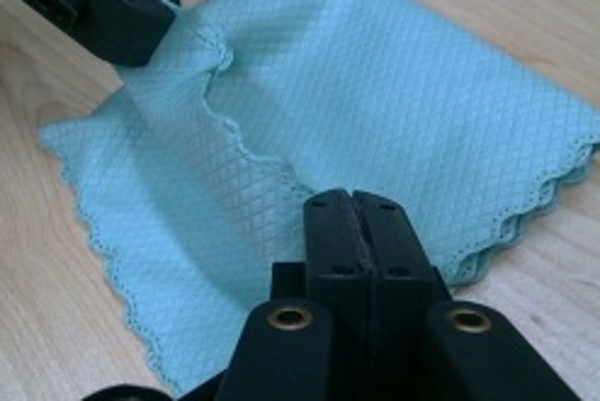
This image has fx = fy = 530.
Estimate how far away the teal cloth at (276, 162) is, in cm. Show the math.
Physical size ≈ 12.8 cm
Endpoints: (91, 234), (524, 67)
Apparent size = √((524 - 91)² + (234 - 67)²) = 464 px
Depth = focal length · physical size / apparent size = 530 · 12.8 / 464 = 14.6 cm
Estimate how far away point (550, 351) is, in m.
0.12
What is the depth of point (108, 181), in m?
0.16
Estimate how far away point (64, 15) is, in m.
0.13
